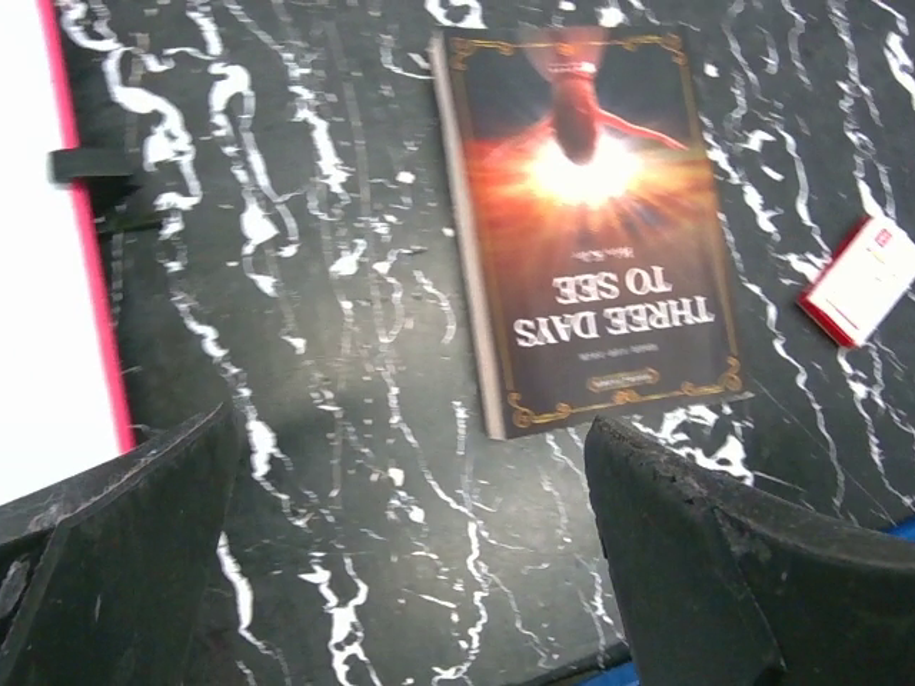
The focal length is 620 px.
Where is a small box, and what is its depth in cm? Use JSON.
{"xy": [849, 299], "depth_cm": 33.9}
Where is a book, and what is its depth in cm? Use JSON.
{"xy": [581, 172], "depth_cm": 32.3}
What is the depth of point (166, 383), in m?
0.301
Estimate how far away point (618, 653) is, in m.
0.320
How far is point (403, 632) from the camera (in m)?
0.307
